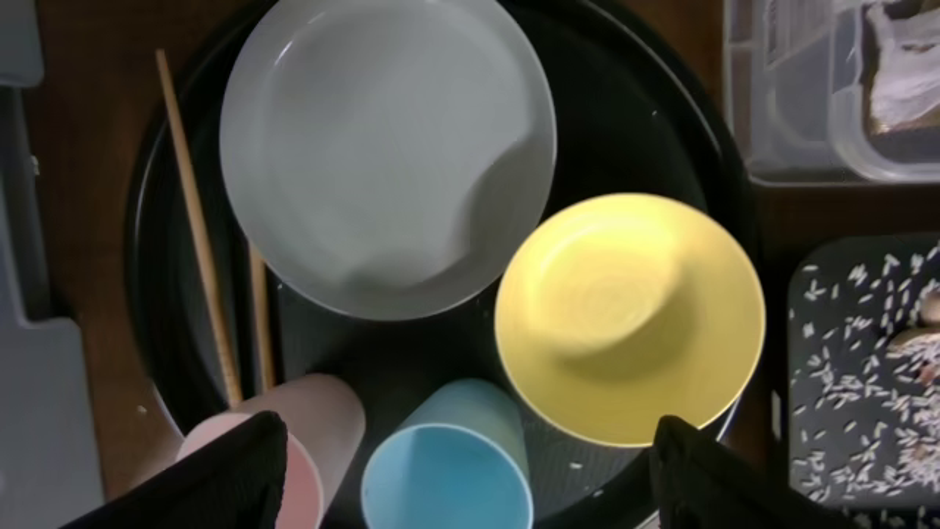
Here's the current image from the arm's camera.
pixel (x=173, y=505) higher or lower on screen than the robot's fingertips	lower
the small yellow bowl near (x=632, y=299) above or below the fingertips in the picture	above
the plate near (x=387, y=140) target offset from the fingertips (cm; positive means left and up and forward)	(+4.6, +2.2, +20.4)
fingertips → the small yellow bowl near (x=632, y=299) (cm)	19.0
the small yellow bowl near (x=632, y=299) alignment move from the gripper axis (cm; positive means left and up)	(-9.0, -5.5)
